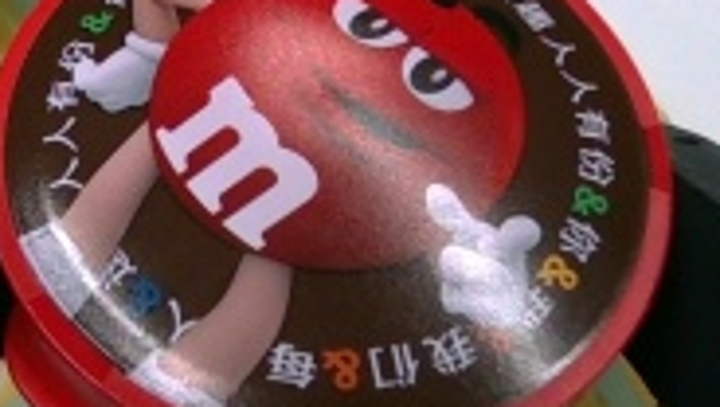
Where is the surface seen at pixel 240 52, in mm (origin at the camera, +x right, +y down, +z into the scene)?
(-12, -15, 86)

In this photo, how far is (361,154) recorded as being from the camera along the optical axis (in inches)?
3.26

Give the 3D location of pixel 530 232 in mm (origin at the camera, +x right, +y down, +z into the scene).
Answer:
(15, 3, 82)

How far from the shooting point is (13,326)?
0.083 meters

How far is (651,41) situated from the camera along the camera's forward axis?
9.46 inches

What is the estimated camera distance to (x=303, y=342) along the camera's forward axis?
74 mm

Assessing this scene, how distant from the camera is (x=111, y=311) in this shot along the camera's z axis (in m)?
0.073

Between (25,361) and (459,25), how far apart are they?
0.056 m

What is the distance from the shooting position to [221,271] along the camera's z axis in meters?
0.076

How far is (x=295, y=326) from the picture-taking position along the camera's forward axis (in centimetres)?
7.5

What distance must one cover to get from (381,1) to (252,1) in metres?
0.014

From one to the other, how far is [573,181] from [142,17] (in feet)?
0.152

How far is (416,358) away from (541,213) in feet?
0.062

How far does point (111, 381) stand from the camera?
0.230ft
